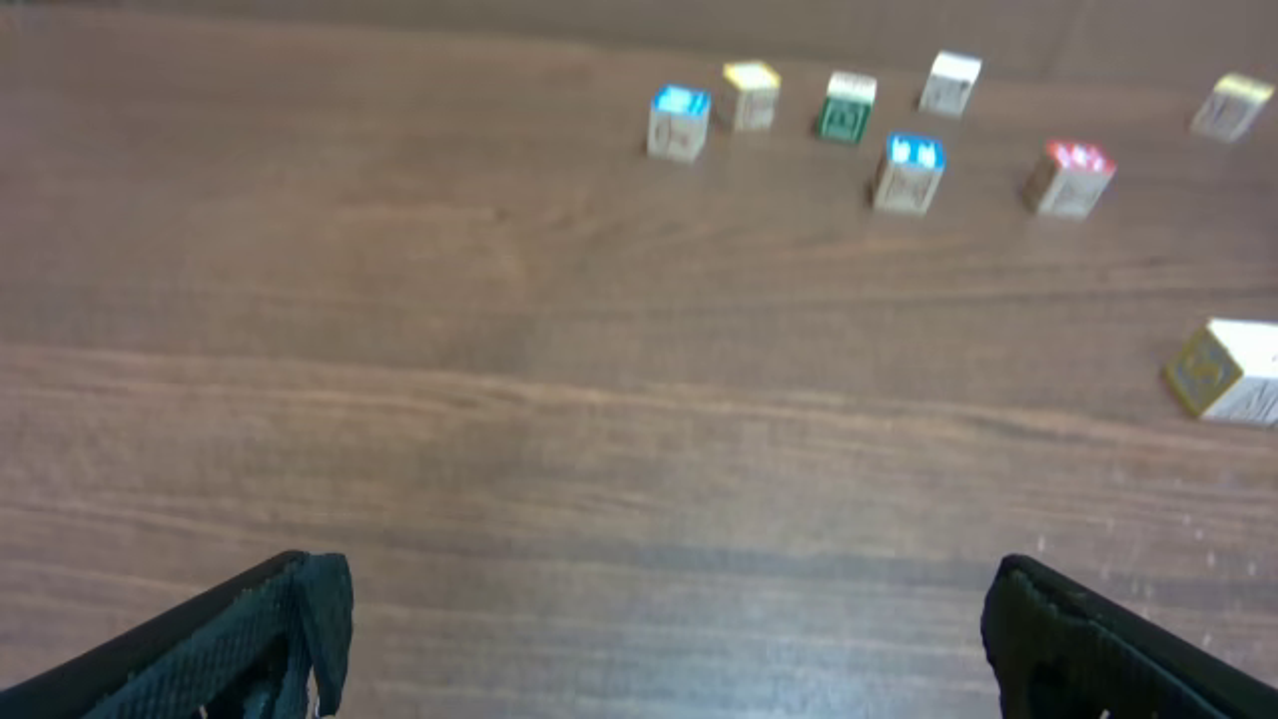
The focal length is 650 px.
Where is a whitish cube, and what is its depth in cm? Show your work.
Pixel: (1223, 372)
Edge pixels: (1222, 320), (1222, 420)
Size in pixels = 420 - 320 = 100 px
Real size ≈ 4.1 cm
Distance from the camera = focal length · real size / size in pixels = 650 · 4.1 / 100 = 26.6 cm
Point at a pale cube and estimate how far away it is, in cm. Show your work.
Pixel: (907, 180)
Edge pixels: (897, 211), (921, 137)
Size in pixels = √((921 - 897)² + (211 - 137)²) = 78 px
Real size ≈ 4.2 cm
Distance from the camera = focal length · real size / size in pixels = 650 · 4.2 / 78 = 35.0 cm
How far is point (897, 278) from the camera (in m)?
0.324
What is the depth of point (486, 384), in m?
0.260
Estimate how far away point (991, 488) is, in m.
0.238
